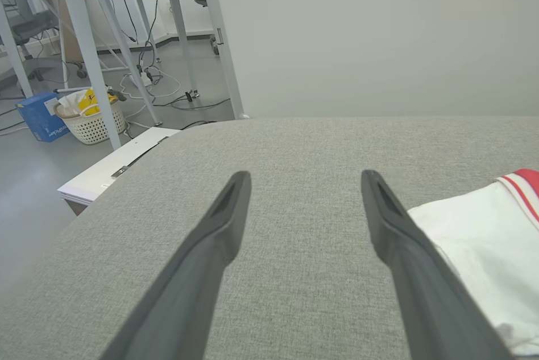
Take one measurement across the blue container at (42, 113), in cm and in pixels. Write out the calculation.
Actual size ~ 21.7 cm
Endpoints: (34, 95), (54, 139)
Size in pixels = sqrt((54 - 34)**2 + (139 - 95)**2) = 48 px
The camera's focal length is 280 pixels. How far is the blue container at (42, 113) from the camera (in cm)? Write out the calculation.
Depth = focal length * actual size / size in pixels = 280 * 21.7 / 48 = 126.6 cm
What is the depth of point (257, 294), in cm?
19.7
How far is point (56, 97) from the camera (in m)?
1.314
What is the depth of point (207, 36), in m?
2.792
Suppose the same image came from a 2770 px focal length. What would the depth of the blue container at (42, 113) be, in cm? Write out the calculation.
Depth = focal length * actual size / size in pixels = 2770 * 21.7 / 48 = 1252.3 cm
